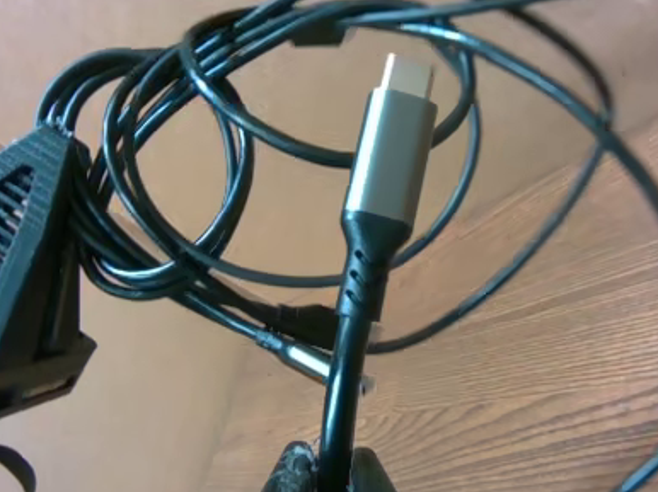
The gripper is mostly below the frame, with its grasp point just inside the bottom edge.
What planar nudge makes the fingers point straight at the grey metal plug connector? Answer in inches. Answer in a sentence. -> The alignment correction needed for the grey metal plug connector in the gripper's frame is 0.3 in right and 2.1 in up.
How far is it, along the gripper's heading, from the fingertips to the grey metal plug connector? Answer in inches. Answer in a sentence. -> The fingertips would draw level with the grey metal plug connector after a forward move of 1.0 in.
